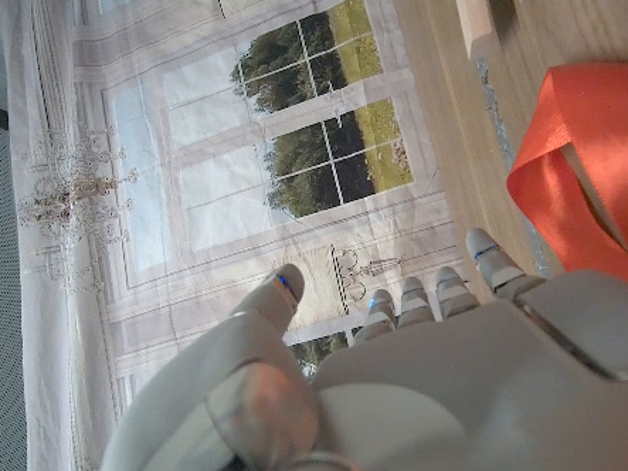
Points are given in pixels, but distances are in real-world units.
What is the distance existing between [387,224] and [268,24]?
1.395ft

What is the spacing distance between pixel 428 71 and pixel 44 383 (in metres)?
0.835

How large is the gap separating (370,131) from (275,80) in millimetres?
205

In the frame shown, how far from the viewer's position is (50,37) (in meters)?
0.753

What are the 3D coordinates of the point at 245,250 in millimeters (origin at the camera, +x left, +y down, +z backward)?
(117, 25, -570)

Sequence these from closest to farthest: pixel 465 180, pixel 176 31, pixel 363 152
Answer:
pixel 465 180 < pixel 363 152 < pixel 176 31

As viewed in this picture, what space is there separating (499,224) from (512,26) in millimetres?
161

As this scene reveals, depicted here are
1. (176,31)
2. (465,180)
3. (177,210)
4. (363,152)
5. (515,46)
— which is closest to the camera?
(515,46)

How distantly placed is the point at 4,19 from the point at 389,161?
0.903 m

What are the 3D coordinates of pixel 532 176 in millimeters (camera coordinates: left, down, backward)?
(-129, -32, -177)

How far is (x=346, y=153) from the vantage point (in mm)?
556

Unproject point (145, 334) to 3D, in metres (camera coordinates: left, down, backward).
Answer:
(0.302, 0.165, -0.596)

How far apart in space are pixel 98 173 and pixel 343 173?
494 mm

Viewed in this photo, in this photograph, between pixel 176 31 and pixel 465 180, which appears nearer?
pixel 465 180

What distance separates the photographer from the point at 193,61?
66.3cm

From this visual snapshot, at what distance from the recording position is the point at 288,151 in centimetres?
58.1

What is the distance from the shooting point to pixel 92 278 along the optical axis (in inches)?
25.05

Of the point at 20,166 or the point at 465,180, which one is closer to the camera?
the point at 465,180

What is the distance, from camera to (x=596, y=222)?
0.158 m

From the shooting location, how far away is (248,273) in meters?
0.562

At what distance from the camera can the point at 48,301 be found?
25.99 inches

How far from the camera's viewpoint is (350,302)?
51.4 cm

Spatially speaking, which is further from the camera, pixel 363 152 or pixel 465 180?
pixel 363 152
